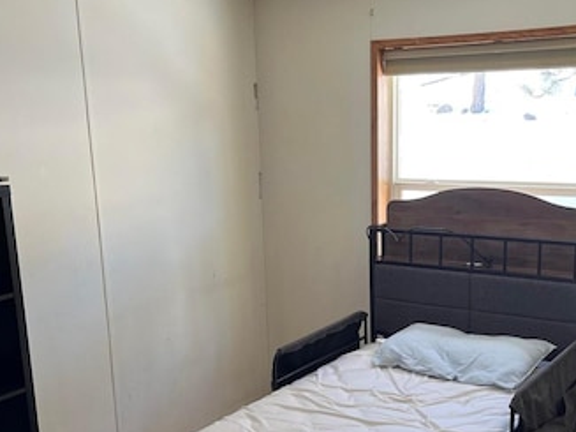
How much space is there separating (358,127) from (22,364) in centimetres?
220

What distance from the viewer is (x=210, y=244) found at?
4200 millimetres

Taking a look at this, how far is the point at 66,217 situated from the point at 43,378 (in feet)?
2.29

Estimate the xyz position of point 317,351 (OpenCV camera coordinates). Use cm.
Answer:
(14, 64, 362)

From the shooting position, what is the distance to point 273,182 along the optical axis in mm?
4517

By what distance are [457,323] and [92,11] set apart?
2188 millimetres

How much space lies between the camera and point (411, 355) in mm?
3411

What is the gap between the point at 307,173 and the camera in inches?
173

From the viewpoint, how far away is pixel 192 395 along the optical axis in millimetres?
4112

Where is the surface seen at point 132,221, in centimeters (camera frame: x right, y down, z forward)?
(-74, 3, 370)

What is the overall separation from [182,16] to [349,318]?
1.70 meters

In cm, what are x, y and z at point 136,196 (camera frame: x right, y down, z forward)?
(-73, -9, 372)

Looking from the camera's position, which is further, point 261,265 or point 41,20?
point 261,265

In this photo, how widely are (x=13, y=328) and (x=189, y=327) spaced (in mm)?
1389

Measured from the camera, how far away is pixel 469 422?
112 inches

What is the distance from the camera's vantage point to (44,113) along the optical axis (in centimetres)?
324

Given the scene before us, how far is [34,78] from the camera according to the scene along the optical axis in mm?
3198

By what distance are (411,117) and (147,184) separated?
4.74 ft

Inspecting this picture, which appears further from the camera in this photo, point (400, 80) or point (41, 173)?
point (400, 80)

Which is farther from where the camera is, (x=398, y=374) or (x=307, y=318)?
(x=307, y=318)

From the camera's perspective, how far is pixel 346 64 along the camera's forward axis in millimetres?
4201
